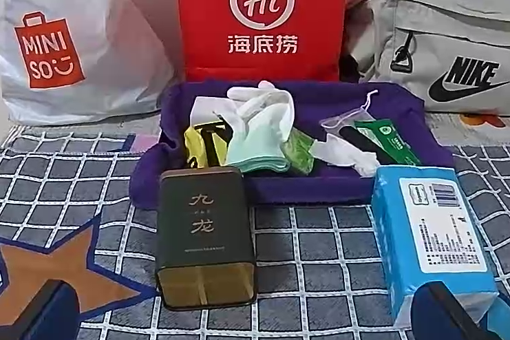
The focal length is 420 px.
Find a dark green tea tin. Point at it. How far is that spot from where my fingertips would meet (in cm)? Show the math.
Where the fingertips would meet: pixel (244, 277), depth ~ 13.1 cm
Dark green tea tin: pixel (204, 236), depth ~ 34.0 cm
Forward = object depth - fingertip depth = 34.0 - 13.1 = 20.9 cm
Right of the fingertips ~ -3.2 cm
Down from the fingertips ~ 2.1 cm
Distance = sqrt(forward**2 + right**2 + down**2) = sqrt(20.9**2 + (-3.2)**2 + 2.1**2) = 21.2 cm
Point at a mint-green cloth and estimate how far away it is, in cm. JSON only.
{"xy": [256, 147], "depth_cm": 43.9}
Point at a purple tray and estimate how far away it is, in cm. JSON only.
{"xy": [404, 119], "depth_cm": 55.0}
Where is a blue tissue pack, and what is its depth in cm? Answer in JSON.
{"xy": [431, 236], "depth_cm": 34.1}
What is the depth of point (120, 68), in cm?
52.2
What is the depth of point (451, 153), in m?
0.476
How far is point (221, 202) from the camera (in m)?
0.371
